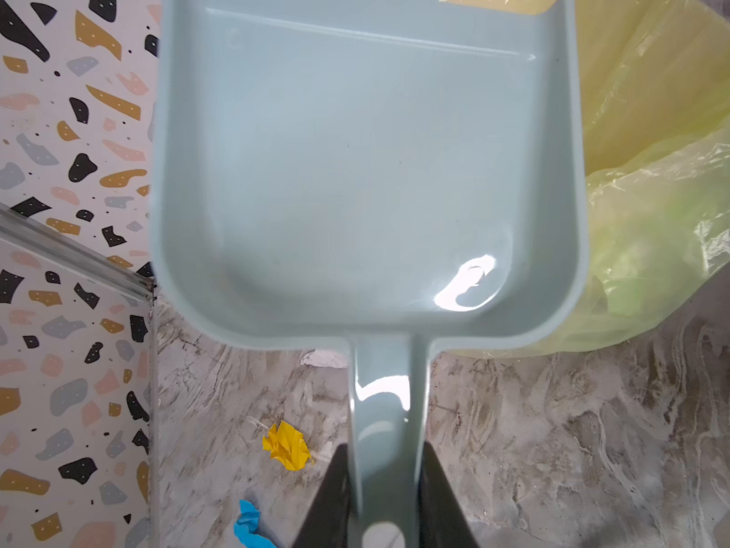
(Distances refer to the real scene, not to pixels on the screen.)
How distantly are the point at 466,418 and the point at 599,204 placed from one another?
0.279 meters

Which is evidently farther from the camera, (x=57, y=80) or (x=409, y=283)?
(x=57, y=80)

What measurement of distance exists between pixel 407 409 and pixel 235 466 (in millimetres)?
436

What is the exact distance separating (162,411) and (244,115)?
0.544 metres

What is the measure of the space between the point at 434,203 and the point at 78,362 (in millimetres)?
632

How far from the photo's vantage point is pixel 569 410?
313 mm

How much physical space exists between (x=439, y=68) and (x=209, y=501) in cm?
51.1

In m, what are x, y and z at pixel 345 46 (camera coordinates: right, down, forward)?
(-0.006, -0.070, 0.105)

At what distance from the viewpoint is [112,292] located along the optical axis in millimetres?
613

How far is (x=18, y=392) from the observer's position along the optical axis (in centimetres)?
41.8

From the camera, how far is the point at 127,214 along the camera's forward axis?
559 millimetres

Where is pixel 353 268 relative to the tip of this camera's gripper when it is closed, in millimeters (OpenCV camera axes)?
(-7, -57, 11)

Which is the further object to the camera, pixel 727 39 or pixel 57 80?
pixel 57 80

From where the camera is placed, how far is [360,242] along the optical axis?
0.103 metres

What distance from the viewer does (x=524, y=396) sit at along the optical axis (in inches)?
13.14

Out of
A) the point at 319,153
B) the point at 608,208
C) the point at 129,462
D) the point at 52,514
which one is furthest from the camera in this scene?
the point at 129,462

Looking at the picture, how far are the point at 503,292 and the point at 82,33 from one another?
1.795ft

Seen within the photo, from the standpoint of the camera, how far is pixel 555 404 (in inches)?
12.60

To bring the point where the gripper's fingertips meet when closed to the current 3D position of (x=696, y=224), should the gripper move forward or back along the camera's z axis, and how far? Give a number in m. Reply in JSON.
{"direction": "forward", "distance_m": 0.046}

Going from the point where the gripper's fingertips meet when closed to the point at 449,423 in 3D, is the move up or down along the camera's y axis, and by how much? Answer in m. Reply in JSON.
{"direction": "down", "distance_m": 0.108}

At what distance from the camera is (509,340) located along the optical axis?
81 mm

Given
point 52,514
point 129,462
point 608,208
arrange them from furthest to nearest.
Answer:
point 129,462 > point 52,514 > point 608,208

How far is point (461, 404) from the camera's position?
35.2 centimetres

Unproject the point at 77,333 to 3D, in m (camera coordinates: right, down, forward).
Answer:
(-0.465, 0.091, 0.519)

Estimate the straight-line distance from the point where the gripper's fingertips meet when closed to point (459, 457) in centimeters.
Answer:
29.2

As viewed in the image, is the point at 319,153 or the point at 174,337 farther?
the point at 174,337

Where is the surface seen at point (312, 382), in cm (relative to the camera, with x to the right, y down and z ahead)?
(-7.1, 14.2, 42.8)
